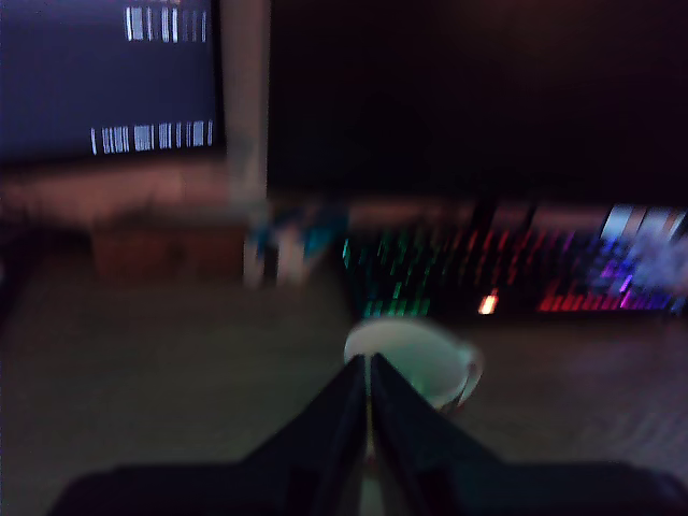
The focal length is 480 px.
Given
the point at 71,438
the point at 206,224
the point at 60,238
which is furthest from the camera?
the point at 60,238

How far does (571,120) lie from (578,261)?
0.508ft

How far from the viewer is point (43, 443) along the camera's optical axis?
321mm

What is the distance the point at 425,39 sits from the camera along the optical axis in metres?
0.41

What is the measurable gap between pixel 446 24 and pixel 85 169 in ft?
1.11

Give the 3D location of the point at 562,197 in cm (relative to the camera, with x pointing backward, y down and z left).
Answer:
(-52.3, -7.0, -23.1)

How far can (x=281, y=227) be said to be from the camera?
50.1cm

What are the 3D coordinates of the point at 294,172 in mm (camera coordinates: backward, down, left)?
(-458, -85, 50)

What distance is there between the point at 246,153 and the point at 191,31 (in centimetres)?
14.0

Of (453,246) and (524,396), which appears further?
(453,246)

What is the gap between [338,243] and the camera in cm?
53.9

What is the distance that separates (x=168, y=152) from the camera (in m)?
0.48

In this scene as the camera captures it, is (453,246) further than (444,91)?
Yes

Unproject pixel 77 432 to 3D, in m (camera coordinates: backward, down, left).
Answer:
(-0.330, 0.116, 0.182)

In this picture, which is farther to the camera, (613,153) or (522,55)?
(613,153)

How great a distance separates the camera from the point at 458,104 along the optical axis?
0.45 metres

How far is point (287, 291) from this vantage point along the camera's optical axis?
0.49 metres

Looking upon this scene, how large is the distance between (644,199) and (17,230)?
689mm

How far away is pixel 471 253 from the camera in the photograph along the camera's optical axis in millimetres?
525

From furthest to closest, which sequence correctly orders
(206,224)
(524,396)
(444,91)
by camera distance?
(206,224) > (444,91) > (524,396)

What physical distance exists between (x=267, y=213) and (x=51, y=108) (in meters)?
0.21

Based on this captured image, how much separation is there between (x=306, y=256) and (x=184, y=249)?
4.93 inches

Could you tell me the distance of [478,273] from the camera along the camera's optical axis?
1.625 feet
